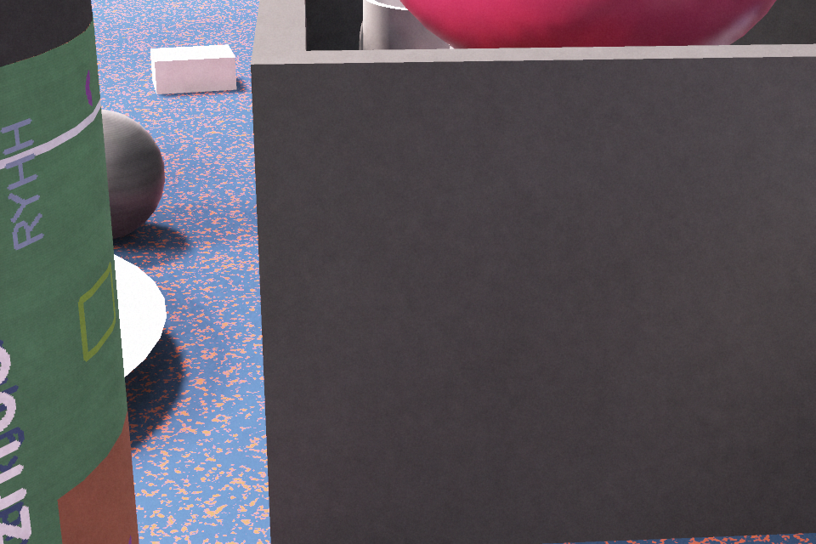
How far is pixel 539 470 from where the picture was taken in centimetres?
31.9

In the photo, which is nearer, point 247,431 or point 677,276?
point 677,276

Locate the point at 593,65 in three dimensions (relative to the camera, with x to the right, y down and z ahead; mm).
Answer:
(39, -43, 281)

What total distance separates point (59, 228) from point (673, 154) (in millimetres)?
162

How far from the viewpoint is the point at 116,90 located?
71.7cm

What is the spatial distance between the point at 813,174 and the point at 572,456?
0.085 metres

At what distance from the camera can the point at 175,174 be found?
58.6 cm

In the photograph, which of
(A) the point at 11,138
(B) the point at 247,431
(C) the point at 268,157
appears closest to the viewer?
(A) the point at 11,138

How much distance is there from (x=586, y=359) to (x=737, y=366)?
1.41 inches

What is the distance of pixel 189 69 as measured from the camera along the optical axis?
2.324 ft

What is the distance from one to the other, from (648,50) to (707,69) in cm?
1.3

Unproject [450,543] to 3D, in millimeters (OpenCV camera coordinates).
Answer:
(10, 66, 325)

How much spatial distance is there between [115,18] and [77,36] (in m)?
0.750

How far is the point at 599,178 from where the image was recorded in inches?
11.46

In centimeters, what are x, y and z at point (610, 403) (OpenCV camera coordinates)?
(4.7, 3.1, 31.3)

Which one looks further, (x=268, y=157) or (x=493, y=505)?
(x=493, y=505)

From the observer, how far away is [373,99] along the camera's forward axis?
28.1 centimetres

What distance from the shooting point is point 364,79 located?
0.279 metres

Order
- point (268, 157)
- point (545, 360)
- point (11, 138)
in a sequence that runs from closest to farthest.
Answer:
point (11, 138) < point (268, 157) < point (545, 360)

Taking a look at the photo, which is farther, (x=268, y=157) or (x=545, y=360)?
(x=545, y=360)

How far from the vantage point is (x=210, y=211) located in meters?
0.544

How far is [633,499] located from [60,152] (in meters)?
0.200

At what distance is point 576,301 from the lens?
302 mm
